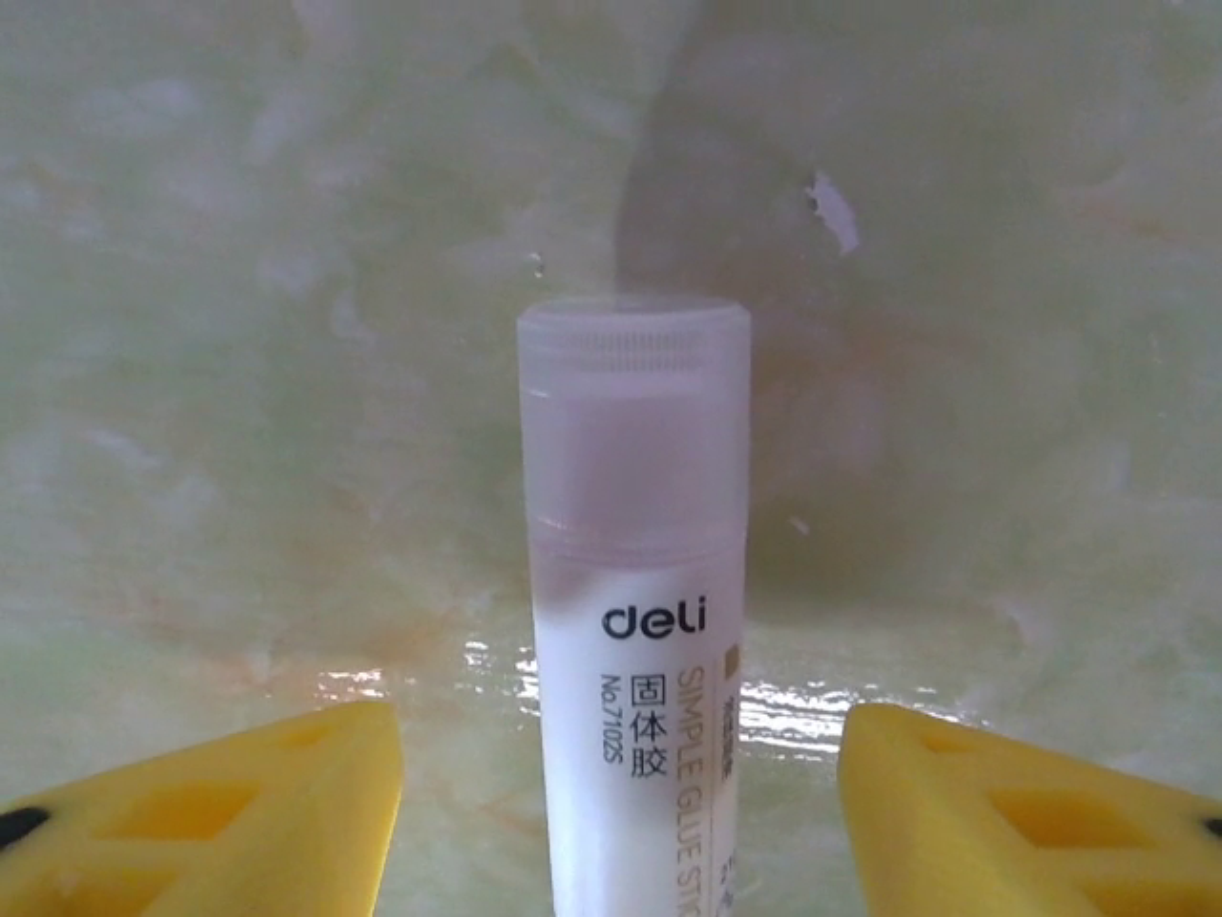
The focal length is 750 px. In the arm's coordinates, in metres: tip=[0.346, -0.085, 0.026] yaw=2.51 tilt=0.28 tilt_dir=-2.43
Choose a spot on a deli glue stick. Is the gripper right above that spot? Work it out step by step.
Deli glue stick: pixel (636, 631)
Spot straight below the gripper: (619, 692)
Gap right in the picture ~ 0.000 m
Gap up in the picture ~ 0.015 m
Picture right, in the arm's axes = (cos(yaw), sin(yaw)) = (cos(2.51), sin(2.51)) = (-0.807, 0.590)
Picture up, in the arm's axes = (-sin(yaw), cos(yaw)) = (-0.590, -0.807)
Move = gap right * picture right + gap up * picture up = 0.000 * (-0.807, 0.590) + 0.015 * (-0.590, -0.807) = (-0.009, -0.012) m
Target = tip + move = (0.346, -0.085) + (-0.009, -0.012) = (0.337, -0.097) m
Length of the move = sqrt((-0.009)**2 + (-0.012)**2) = 0.015 m
Lined up (within 0.02 m)? 0.015 < 0.02, so yes
